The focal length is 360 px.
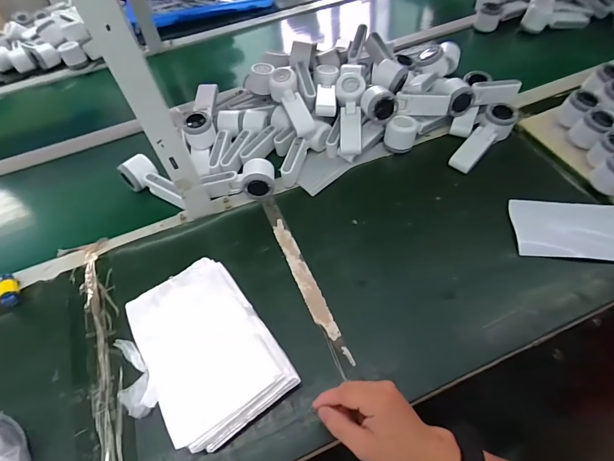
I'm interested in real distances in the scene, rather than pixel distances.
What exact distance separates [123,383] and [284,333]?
0.229m

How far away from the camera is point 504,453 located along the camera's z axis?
1.113 m

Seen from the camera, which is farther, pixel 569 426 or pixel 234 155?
pixel 569 426

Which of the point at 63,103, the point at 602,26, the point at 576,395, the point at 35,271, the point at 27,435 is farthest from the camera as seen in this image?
the point at 63,103

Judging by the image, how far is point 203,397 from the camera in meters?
0.440

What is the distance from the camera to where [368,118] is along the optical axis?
0.689 m

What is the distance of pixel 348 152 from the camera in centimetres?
67.6

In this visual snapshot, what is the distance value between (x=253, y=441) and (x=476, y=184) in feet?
1.770

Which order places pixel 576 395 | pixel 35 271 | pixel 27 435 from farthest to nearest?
pixel 576 395
pixel 35 271
pixel 27 435

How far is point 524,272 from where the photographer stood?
53.9 cm

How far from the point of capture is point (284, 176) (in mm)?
681

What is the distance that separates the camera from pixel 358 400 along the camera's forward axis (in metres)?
0.373

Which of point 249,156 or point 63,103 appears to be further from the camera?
point 63,103

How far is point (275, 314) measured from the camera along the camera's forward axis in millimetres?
536

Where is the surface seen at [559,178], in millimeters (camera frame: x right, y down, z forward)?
(460, -94, 653)

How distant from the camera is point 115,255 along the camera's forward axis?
0.604m

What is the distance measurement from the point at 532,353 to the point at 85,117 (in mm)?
2157

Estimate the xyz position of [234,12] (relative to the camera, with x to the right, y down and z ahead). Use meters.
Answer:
(-0.228, -0.689, 1.134)

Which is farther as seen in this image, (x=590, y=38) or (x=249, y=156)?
(x=590, y=38)

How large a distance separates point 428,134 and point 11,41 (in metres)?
1.228

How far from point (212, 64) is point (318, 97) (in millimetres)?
821

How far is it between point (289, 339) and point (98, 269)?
0.343m

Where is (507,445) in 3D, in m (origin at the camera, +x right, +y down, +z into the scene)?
(0.623, 0.666, 1.111)
